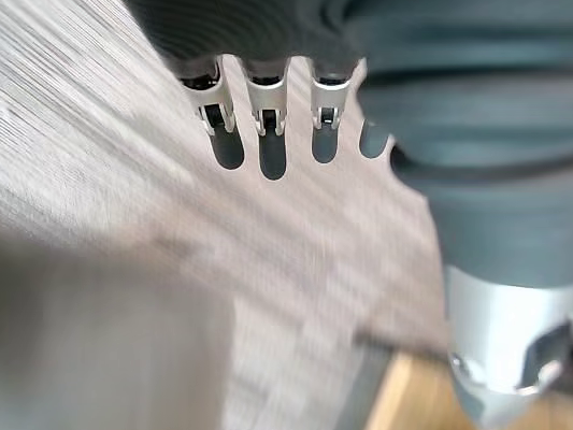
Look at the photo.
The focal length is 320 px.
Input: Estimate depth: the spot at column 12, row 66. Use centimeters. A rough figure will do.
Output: 44
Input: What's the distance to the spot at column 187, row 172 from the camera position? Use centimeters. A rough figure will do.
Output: 52
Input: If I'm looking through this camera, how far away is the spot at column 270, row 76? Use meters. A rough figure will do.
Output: 0.11
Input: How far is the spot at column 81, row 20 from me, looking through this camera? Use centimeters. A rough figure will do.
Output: 49
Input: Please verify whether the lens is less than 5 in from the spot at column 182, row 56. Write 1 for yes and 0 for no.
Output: 1
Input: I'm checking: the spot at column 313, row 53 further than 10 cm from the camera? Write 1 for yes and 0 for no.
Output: 0
